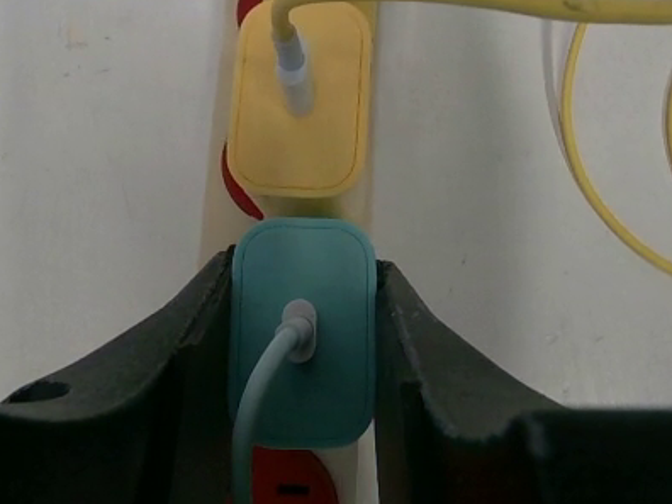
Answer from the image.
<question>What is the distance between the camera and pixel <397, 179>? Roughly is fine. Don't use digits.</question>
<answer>eight inches</answer>
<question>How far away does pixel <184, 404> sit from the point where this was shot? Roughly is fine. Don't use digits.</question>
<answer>three inches</answer>
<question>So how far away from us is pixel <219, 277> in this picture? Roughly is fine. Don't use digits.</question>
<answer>five inches</answer>
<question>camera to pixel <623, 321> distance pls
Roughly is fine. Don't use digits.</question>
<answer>eight inches</answer>
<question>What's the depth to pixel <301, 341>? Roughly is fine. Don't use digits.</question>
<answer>five inches</answer>
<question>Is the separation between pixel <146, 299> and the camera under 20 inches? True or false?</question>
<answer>true</answer>
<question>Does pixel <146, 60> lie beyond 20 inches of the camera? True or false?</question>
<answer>false</answer>
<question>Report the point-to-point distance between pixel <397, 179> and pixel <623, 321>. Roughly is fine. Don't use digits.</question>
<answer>three inches</answer>
